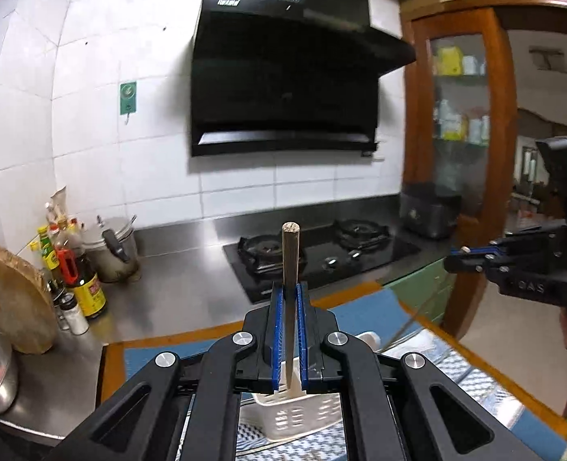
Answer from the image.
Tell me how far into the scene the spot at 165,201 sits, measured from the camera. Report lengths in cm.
Estimated at 94.5 centimetres.
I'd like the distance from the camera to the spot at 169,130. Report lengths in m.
Maybe 0.856 metres.
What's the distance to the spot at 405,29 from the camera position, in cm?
The spot at 405,29 sits about 104.4 centimetres away.
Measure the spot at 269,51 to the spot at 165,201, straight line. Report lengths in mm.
About 729 millimetres apart.
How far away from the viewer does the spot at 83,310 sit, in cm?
The camera is 52.2 centimetres from the spot at 83,310.
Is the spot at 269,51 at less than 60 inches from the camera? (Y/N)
Y.
